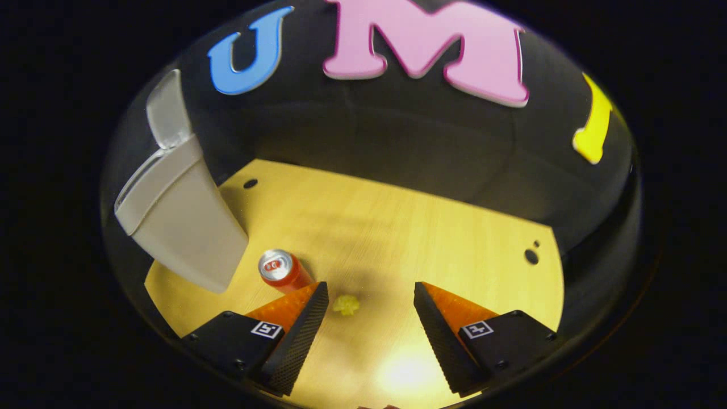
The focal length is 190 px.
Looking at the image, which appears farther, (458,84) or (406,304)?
(406,304)

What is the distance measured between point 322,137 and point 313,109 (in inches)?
3.16

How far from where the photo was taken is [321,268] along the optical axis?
0.31m

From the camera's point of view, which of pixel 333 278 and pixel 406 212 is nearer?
pixel 333 278

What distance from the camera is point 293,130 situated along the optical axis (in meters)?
0.38

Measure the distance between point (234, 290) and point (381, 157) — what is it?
1.465 ft

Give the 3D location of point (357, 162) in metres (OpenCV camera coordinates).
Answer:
(-0.018, -0.128, 0.423)

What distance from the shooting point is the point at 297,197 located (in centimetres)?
45.4

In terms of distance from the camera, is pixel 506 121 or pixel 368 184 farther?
pixel 368 184

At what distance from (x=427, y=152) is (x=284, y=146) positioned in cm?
36.7

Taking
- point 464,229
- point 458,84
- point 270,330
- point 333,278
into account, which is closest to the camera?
point 270,330

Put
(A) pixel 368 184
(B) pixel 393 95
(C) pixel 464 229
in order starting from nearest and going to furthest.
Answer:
(B) pixel 393 95, (C) pixel 464 229, (A) pixel 368 184

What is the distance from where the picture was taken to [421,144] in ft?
1.03

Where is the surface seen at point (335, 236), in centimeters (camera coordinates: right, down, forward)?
(-6.0, 6.4, 36.6)

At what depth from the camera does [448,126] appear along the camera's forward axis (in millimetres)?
259

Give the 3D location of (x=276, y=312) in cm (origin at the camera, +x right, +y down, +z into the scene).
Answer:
(-5.7, 7.6, 8.9)

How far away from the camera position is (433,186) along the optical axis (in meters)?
0.41

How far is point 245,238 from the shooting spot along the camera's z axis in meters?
0.33

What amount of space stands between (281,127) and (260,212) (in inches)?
9.89

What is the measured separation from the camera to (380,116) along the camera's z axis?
0.29 metres

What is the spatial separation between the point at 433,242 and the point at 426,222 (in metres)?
0.06

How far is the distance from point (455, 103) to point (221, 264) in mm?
524

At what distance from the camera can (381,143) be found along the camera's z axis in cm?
34.5
